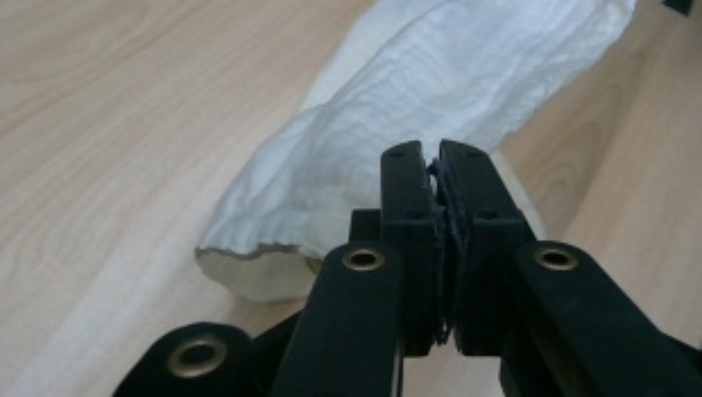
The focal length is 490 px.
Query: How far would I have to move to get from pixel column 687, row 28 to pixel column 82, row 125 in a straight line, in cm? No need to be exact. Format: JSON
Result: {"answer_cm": 38}
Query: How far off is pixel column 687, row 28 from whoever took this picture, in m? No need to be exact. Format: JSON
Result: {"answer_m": 0.32}
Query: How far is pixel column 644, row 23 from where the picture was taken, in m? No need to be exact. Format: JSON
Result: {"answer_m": 0.32}
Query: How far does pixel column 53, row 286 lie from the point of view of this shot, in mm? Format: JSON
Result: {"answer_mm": 204}
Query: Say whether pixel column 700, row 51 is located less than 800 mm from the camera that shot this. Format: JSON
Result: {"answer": true}
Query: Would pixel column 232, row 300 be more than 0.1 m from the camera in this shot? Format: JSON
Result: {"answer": true}
